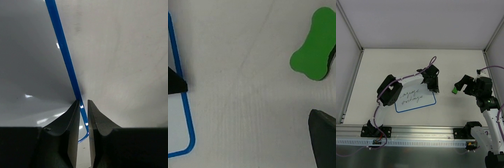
What's the distance to pixel <255, 9> from the camera position?
A) 13.6 in
B) 6.9 in
C) 26.5 in
D) 3.5 in
A
What's the distance to the green bone-shaped eraser @ <320, 43> from the camera position?
A) 3.7 in
B) 7.9 in
C) 11.6 in
D) 5.4 in
C
What's the distance to pixel <304, 128> from the camera position?
A) 3.1 in
B) 6.2 in
C) 24.8 in
D) 12.4 in
D
What's the distance to pixel <268, 51> from the camera position?
A) 6.6 in
B) 13.2 in
B
What's the distance to pixel <297, 152> from the camera position?
A) 12.4 in
B) 55.4 in
C) 26.2 in
A
